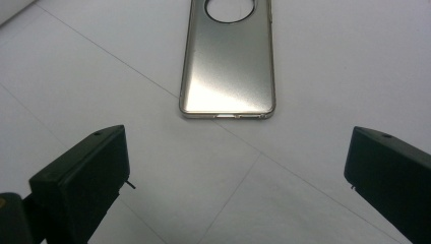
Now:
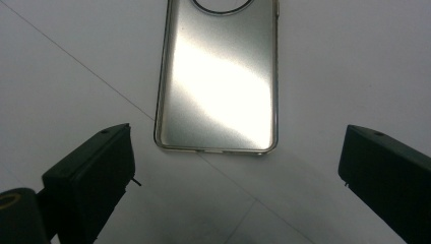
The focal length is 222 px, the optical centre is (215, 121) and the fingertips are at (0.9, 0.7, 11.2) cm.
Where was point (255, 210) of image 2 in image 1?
[260, 161]
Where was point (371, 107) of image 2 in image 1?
[348, 82]
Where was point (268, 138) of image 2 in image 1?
[269, 104]
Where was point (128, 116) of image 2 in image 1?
[156, 95]
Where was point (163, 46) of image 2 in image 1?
[185, 47]
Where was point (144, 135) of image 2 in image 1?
[169, 109]
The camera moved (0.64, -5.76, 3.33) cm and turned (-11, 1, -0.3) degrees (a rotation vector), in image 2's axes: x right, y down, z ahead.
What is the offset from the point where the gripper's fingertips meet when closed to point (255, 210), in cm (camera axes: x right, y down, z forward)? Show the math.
Same point in image 1: (260, 161)
Lens distortion: small
Without the rotation = (260, 161) rotated by (11, -1, 0.3) degrees = (255, 118)
Disparity in y = 118 − 210 = -92 px
Pixels from centre = 118 − 121 = -3 px
Depth = (focal length × move down − pixels from centre × move ahead) ÷ disparity = (222 × (-5.76) − (-3) × 3.33) ÷ (-92) = (-1278.72 − (-9.99)) ÷ (-92) = -1268.73 ÷ (-92) = 13.8 cm
Right of the camera = (x − centre x) × depth ÷ focal length = (255 − 215) × 13.8 ÷ 222 = 2.5 cm
Down from the camera = (y − centre y) × depth ÷ focal length = (210 − 121) × 13.8 ÷ 222 = 5.5 cm
Offset = (right, down, depth) − fingertips = (2.5, 5.5, 13.8) − (0.9, 0.7, 11.2) = (1.6, 4.8, 2.6) cm
Between the fingers? no
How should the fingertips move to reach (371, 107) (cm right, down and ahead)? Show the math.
Same point in image 1: (348, 82)
Lens distortion: small
Without the rotation = (348, 82) rotated by (11, -1, 0.3) degrees = (350, 37)
Disparity in y = 37 − 107 = -70 px
Pixels from centre = 37 − 121 = -84 px
Depth = (focal length × move down − pixels from centre × move ahead) ÷ disparity = (222 × (-5.76) − (-84) × 3.33) ÷ (-70) = (-1278.72 − (-279.72)) ÷ (-70) = -999 ÷ (-70) = 14.3 cm
Right of the camera ≈ 10.2 cm
Down from the camera ≈ -0.9 cm
Offset = (right, down, depth) − fingertips = (10.2, -0.9, 14.3) − (0.9, 0.7, 11.2) = (9.3, -1.6, 3.1) cm
Between the fingers? no
